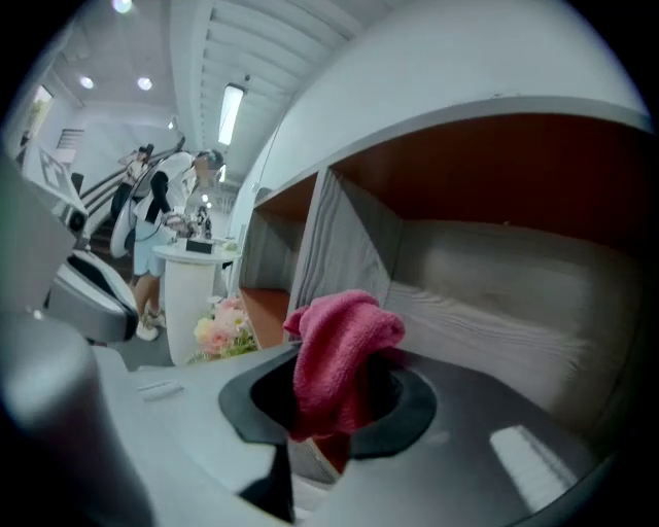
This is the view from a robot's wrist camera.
Operator: How far back from the lens is the surface at [408, 166]?
Robot: About 88 millimetres.
Operator: Straight-line distance, the surface at [408, 166] to the surface at [234, 163]?
Robot: About 4105 millimetres.
Operator: What is the true 3D distance from the surface at [472, 271] to the surface at [244, 134]?
Robot: About 3141 millimetres.
Operator: Tell which is farther away: the surface at [234, 163] or the surface at [244, 134].
Robot: The surface at [234, 163].
Operator: What's the additional depth of the surface at [295, 244] compared with the surface at [307, 296]?
Robot: About 297 millimetres.
Operator: Which is further into the scene, the surface at [472, 271] or the surface at [385, 123]?
Robot: The surface at [385, 123].
Operator: dist the surface at [307, 296] to the surface at [295, 244]?
Robot: About 317 millimetres.
